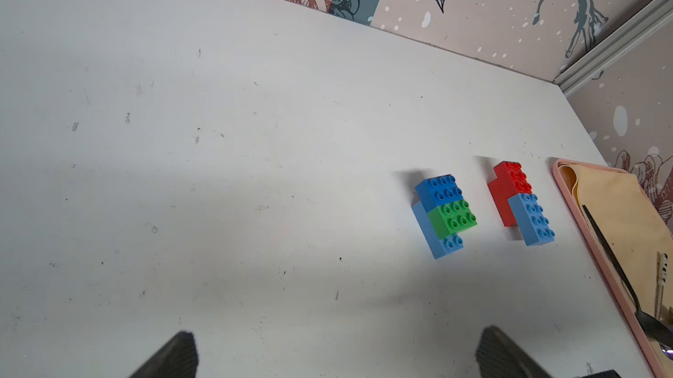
**Question:** Operator check: the blue brick at pixel [533, 223] left or right of TCP?
**Answer:** right

**Question:** In the direction the gripper is pointing, how far off is the blue brick at pixel [533, 223]?
**Answer:** approximately 10.2 in

